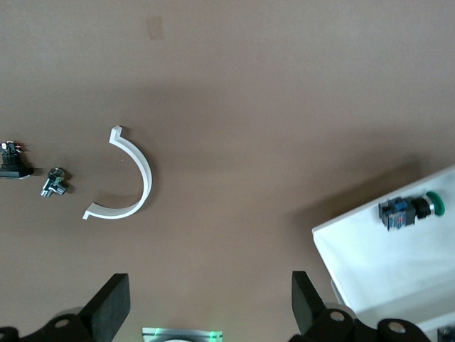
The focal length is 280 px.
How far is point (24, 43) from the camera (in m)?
0.418
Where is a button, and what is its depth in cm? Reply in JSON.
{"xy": [407, 210], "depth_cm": 42.2}
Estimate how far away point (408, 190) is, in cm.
45.0
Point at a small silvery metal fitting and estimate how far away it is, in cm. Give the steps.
Position in the image: (53, 181)
Opposite edges: (52, 193), (62, 169)
Span in the image = √((62 - 52)² + (193 - 169)²) = 26 px
Actual span ≈ 4.8 cm
Distance = focal length · actual span / span in the image = 280 · 4.8 / 26 = 51.7 cm
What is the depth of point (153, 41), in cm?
41.0
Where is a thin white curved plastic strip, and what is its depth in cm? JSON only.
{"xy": [147, 177], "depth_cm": 47.9}
